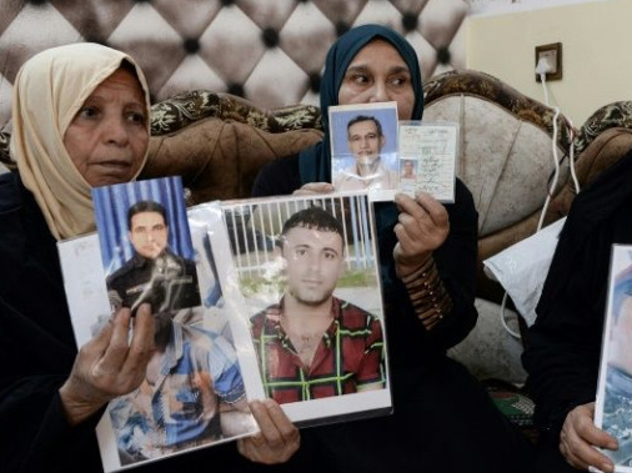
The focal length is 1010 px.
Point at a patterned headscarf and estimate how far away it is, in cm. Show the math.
Position in the image: (334, 82)
Edges: (300, 177), (390, 29)
Span in pixels = √((390 − 300)² + (177 − 29)²) = 173 px
True span ≈ 28.5 cm
Depth = focal length × true span / span in pixels = 1010 × 28.5 / 173 = 166.4 cm
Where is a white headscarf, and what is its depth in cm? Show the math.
Position in the image: (50, 122)
Edges: (55, 237), (68, 45)
Span in pixels = √((68 − 55)² + (237 − 45)²) = 192 px
True span ≈ 26.6 cm
Depth = focal length × true span / span in pixels = 1010 × 26.6 / 192 = 139.9 cm
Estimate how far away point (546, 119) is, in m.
2.134
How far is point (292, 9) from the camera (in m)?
2.128
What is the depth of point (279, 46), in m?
2.129
